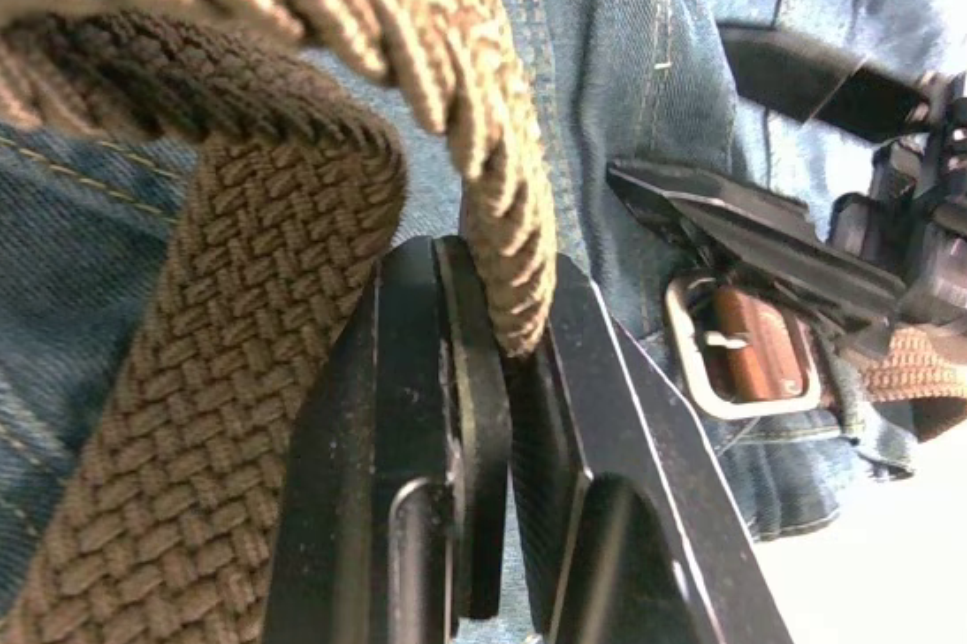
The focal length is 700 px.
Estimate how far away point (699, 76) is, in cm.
18.7
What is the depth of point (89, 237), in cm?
10.2
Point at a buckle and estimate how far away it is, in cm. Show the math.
Position in the image: (746, 354)
Edges: (732, 287), (756, 415)
Span in the image = √((756 − 732)² + (415 − 287)²) = 130 px
Physical span ≈ 3.8 cm
Distance = focal length × physical span / span in the image = 700 × 3.8 / 130 = 20.5 cm
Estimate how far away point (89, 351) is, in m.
0.102
